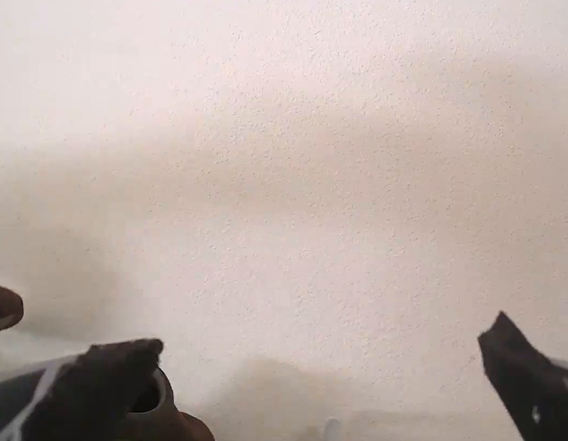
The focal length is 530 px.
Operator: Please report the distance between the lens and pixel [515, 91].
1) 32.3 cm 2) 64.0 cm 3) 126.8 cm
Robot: 2
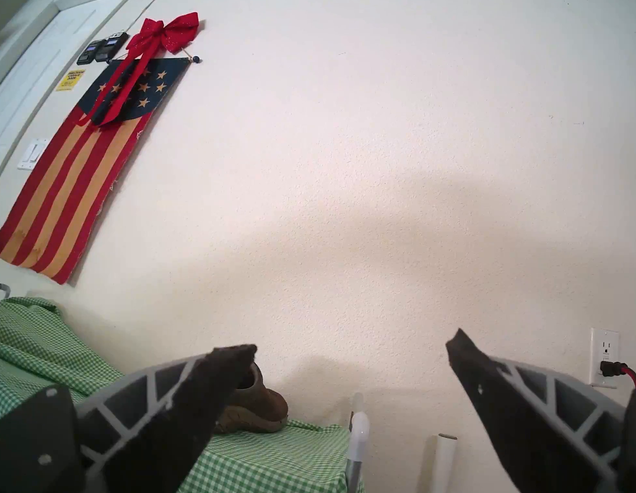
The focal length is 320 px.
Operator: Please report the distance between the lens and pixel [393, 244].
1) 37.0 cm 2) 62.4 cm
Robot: 2
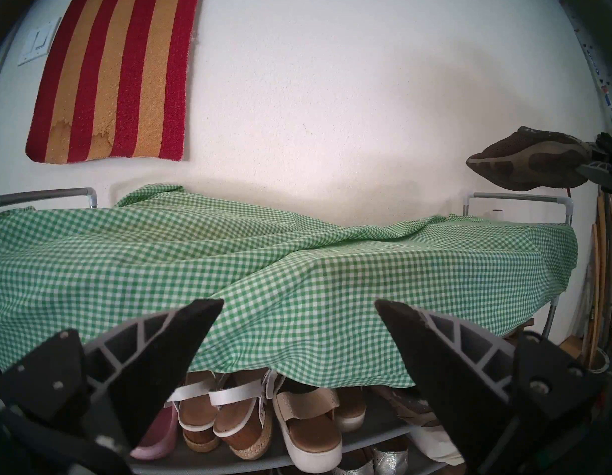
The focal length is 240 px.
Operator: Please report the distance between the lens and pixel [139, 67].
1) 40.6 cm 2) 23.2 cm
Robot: 1
